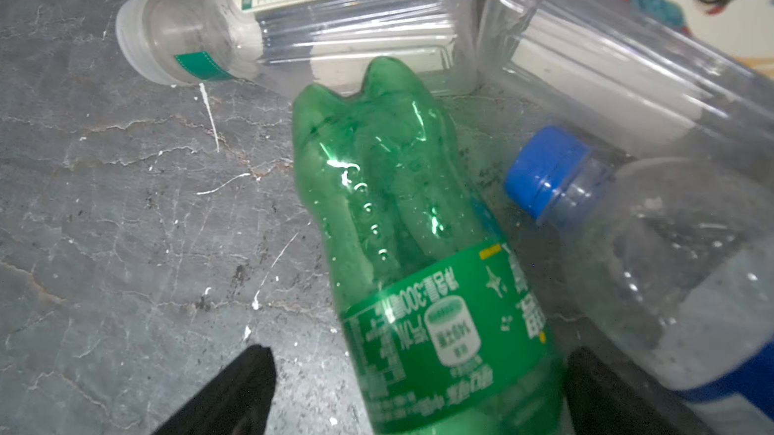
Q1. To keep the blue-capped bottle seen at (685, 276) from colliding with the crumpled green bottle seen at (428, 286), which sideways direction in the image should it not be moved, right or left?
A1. Left.

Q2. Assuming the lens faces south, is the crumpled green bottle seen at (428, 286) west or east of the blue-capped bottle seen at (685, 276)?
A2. East.

